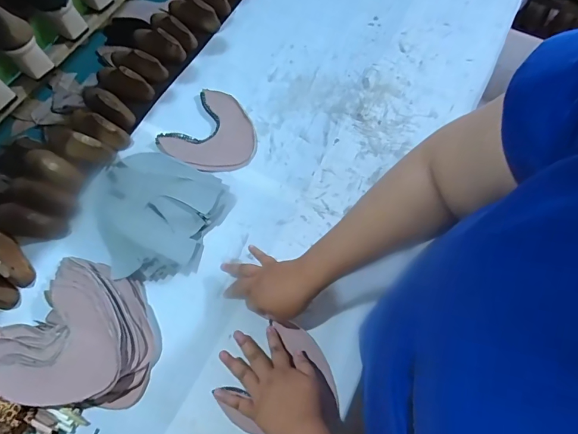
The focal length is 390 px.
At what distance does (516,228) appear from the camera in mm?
260

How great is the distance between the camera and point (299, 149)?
0.748m

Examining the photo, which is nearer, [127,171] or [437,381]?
[437,381]

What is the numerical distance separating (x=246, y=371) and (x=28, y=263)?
0.434m

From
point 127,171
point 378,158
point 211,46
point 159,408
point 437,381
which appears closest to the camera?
point 437,381

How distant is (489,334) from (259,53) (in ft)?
2.443

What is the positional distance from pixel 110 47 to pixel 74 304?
0.758 metres

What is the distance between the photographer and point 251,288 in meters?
0.577

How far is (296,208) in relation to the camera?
69.9 cm

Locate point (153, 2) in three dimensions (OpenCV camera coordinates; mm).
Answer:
(-398, -632, 1137)

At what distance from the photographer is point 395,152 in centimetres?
73.8

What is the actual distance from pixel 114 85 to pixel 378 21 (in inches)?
23.26

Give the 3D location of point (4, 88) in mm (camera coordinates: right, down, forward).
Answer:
(-483, -217, 654)

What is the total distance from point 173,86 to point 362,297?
57.2 cm

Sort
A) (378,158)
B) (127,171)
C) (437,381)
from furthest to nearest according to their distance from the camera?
(378,158)
(127,171)
(437,381)

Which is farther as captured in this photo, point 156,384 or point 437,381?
point 156,384

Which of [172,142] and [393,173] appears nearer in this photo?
[393,173]

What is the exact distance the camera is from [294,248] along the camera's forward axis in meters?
0.670

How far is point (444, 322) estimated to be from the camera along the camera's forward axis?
304mm

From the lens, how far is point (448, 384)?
0.284 m

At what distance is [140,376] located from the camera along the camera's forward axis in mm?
592

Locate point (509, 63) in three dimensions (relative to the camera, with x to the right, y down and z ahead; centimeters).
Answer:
(93.1, -64.7, 164.2)

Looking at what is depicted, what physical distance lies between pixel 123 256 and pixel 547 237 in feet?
1.920
